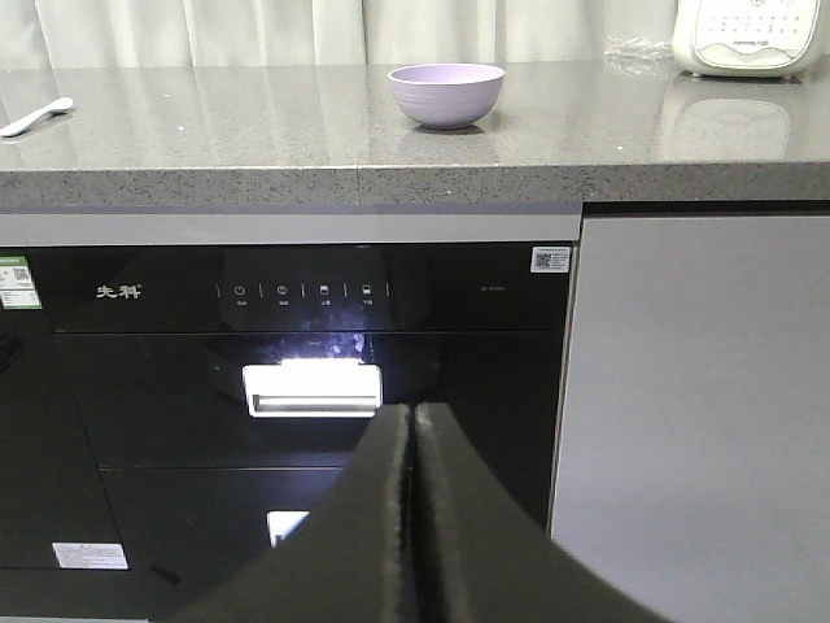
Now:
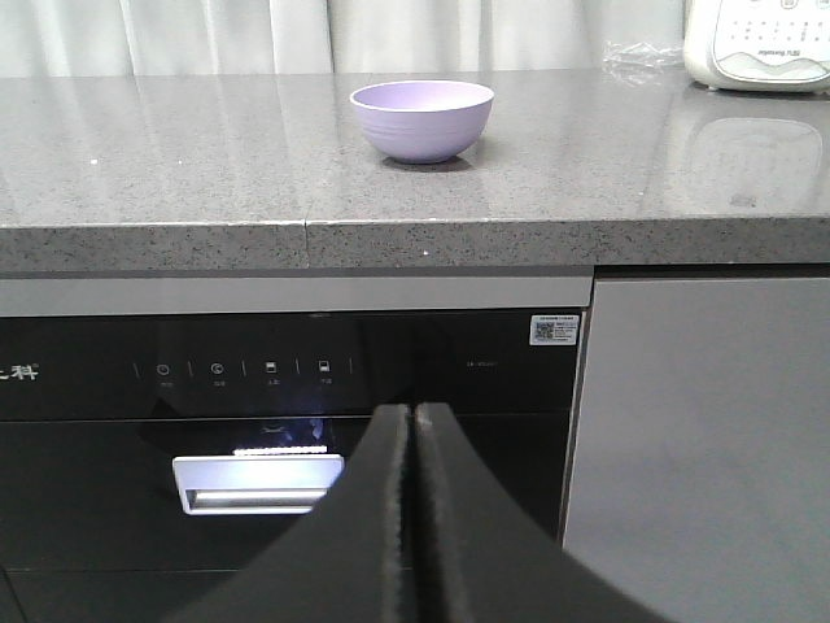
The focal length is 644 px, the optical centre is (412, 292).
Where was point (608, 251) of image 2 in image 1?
[592, 190]
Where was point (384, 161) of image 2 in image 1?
[415, 128]
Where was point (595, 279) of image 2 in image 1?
[584, 217]
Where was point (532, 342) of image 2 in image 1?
[533, 269]
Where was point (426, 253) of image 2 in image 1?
[449, 192]
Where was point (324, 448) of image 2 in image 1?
[365, 360]
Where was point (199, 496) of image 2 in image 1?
[261, 401]
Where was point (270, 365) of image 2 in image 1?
[323, 288]
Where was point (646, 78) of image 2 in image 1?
[643, 69]
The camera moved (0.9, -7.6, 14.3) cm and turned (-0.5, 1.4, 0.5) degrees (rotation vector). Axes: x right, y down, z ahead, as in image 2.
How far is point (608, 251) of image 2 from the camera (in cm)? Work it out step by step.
Match in image 1: (592, 190)
Lens distortion: small
Corrected for the turn = (592, 190) rotated by (0.5, -1.4, -0.5) degrees = (574, 183)
Shift in y = 183 - 251 = -68 px
Pixels from centre = 183 - 292 = -109 px
Depth = (focal length · move down - pixels from centre · move ahead) / shift = (644 · (-7.6) - (-109) · 14.3) / (-68) = (-4894.4 - (-1558.7)) / (-68) = -3335.7 / (-68) = 49.1 cm
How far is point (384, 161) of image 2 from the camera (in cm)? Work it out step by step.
Match in image 1: (415, 128)
Lens distortion: small
Corrected for the turn = (415, 128) rotated by (0.5, -1.4, -0.5) degrees = (398, 122)
Shift in y = 122 - 161 = -39 px
Pixels from centre = 122 - 292 = -170 px
Depth = (focal length · move down - pixels from centre · move ahead) / shift = (644 · (-7.6) - (-170) · 14.3) / (-39) = (-4894.4 - (-2431)) / (-39) = -2463.4 / (-39) = 63.2 cm
